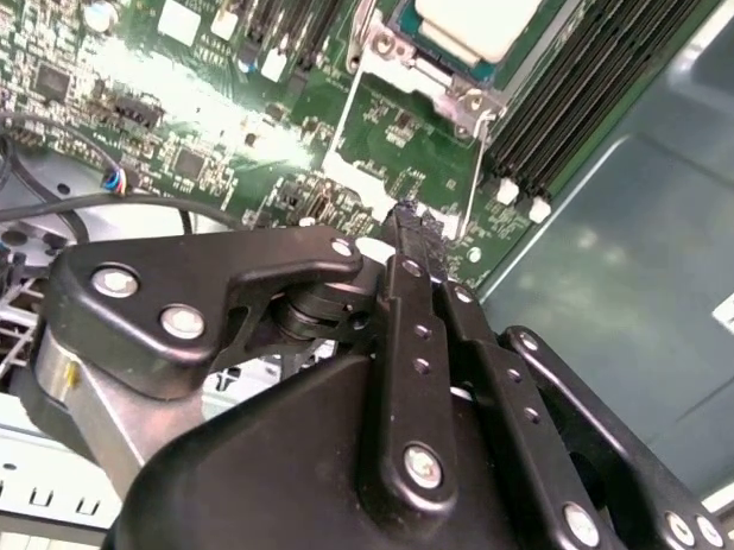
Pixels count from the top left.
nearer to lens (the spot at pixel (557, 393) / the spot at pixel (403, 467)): spot at pixel (403, 467)
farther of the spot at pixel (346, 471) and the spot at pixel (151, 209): spot at pixel (151, 209)
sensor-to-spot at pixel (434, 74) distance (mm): 192
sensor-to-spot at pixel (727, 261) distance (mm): 152
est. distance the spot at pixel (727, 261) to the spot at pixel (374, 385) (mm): 140
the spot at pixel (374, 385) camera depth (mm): 80
